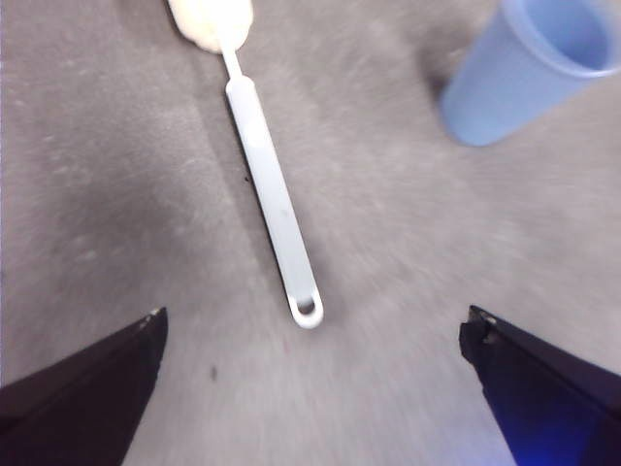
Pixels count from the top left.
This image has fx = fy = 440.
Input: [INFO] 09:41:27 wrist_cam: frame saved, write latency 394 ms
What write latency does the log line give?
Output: 394 ms
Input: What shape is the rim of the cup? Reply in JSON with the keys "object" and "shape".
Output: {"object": "cup rim", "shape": "round"}
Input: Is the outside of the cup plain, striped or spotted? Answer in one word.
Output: Plain
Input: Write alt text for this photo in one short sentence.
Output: A pale long-handled tool lies on a grey surface near a blue cup, with two dark gripper fingers below.
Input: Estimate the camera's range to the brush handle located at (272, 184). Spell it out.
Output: twenty-eight centimetres
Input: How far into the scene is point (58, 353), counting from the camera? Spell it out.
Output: twenty-three centimetres
